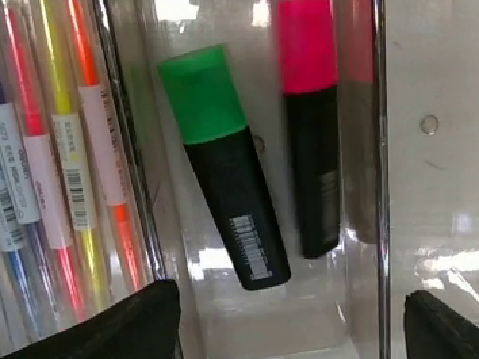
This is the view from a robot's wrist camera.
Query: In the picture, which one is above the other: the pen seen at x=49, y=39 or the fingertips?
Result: The pen seen at x=49, y=39.
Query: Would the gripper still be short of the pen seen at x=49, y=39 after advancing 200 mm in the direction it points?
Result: No.
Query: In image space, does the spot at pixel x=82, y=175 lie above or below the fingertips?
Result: Above.
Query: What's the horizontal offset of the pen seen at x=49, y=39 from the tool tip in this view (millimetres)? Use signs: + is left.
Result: +92
